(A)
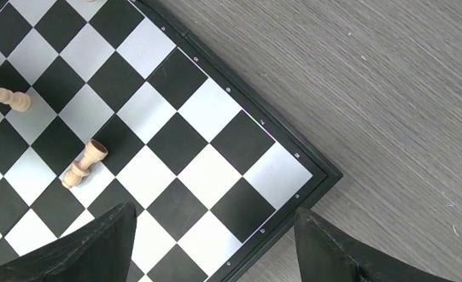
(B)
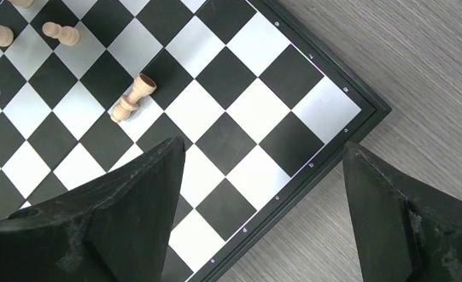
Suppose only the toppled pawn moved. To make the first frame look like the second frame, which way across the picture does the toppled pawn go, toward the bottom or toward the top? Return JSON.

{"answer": "toward the top"}

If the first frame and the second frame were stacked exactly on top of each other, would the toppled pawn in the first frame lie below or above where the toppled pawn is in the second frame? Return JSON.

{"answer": "below"}

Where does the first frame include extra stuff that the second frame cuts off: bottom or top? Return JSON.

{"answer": "top"}

